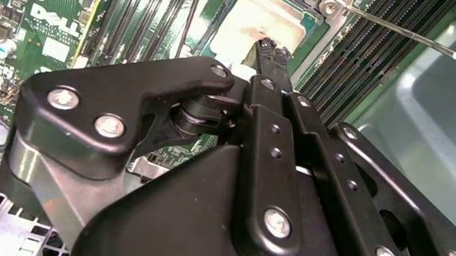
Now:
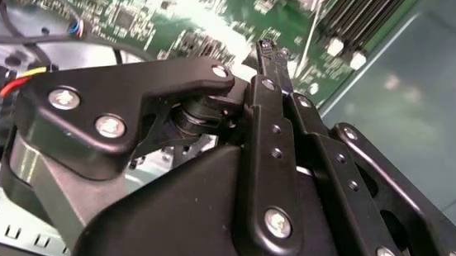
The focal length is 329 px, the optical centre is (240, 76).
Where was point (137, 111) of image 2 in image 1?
on the gripper
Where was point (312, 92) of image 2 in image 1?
hidden
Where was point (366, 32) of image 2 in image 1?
hidden
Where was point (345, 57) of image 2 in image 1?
hidden
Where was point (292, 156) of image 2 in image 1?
on the gripper
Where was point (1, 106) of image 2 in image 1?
out of view
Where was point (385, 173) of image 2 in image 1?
on the gripper
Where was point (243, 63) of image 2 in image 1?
hidden
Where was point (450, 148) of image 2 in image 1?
out of view
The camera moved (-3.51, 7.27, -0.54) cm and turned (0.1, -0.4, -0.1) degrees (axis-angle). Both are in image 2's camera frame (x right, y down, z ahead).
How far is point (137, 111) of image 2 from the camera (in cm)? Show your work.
In image 1: it moves with the camera, so can't triangulate
Depth by eye: about 8.0 cm
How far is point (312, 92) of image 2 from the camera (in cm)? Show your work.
In image 1: hidden, so can't triangulate
Depth by eye: about 25.5 cm
